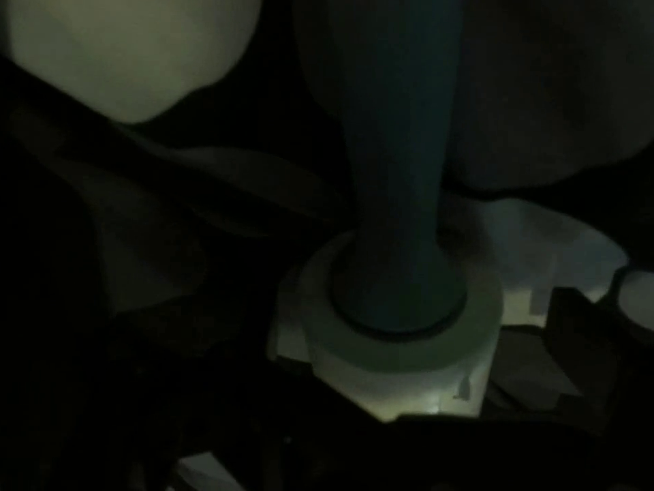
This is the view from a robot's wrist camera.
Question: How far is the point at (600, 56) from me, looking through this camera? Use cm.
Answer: 11.1 cm.

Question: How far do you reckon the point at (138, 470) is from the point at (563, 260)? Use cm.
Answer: 14.0 cm.

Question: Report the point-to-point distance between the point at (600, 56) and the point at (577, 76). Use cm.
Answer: 0.6 cm.

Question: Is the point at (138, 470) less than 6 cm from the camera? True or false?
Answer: False.

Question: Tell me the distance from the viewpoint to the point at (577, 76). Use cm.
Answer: 11.5 cm.

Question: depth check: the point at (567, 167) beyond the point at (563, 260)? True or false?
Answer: False.

